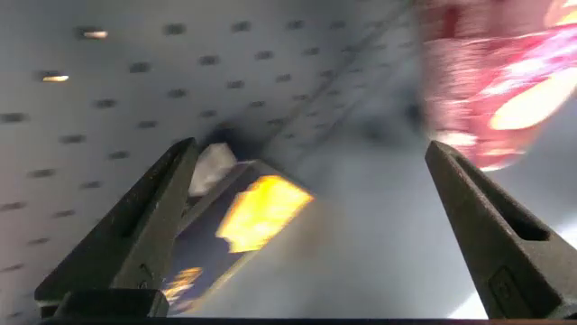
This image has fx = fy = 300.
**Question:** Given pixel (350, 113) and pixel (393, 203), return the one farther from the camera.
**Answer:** Pixel (350, 113).

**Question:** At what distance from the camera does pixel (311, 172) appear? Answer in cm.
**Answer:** 26.4 centimeters.

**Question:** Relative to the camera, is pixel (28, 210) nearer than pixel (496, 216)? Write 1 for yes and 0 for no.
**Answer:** 0

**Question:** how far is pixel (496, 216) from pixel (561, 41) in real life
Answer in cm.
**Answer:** 8.7 centimeters.

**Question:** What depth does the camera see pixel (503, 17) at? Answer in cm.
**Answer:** 11.8 centimeters.

